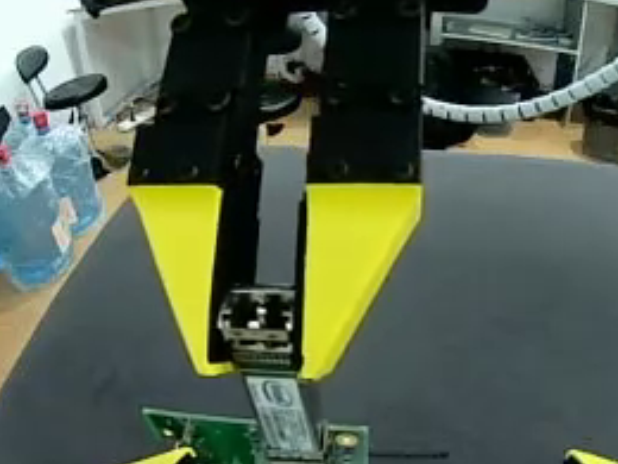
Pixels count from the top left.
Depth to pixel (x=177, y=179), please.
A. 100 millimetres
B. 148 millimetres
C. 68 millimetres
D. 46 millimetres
A

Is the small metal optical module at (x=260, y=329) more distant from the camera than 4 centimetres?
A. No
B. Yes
B

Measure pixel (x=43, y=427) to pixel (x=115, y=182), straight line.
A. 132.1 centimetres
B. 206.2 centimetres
B

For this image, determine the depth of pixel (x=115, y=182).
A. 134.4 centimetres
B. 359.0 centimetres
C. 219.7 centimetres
C

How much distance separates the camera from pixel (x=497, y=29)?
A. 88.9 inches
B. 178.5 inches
A

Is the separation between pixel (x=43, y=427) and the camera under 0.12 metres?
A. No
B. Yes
A

